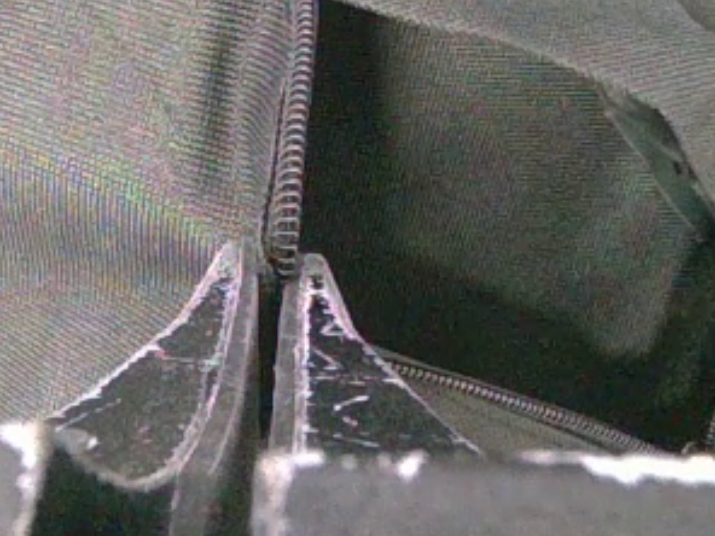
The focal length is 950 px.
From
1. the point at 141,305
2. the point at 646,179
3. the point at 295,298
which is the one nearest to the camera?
the point at 295,298

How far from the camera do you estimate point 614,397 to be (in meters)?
0.222

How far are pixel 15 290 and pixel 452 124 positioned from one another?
9.4 centimetres

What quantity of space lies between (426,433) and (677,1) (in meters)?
0.129

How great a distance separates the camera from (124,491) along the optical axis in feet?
0.136

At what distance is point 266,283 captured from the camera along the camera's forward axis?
0.426 feet

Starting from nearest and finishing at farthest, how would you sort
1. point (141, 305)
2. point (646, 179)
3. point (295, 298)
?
point (295, 298)
point (141, 305)
point (646, 179)

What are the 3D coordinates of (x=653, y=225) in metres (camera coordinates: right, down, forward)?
(0.064, -0.010, 0.208)

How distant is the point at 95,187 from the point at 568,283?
4.13 inches

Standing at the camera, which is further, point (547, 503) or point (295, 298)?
point (295, 298)

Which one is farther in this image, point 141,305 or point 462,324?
point 462,324

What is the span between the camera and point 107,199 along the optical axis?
17.1 cm

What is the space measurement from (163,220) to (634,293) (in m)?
0.107

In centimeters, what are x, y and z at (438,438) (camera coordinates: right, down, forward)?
(0.7, 1.4, 8.0)

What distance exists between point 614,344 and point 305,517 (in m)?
0.195

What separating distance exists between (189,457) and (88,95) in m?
0.114

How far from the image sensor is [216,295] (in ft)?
0.393

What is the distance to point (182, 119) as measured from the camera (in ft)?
0.555

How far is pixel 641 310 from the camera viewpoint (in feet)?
0.709

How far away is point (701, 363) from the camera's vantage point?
22.0 cm

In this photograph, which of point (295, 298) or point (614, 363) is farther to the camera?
point (614, 363)

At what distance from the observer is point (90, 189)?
6.74 inches

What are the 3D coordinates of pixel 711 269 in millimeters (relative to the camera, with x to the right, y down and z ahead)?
(78, 0, 213)
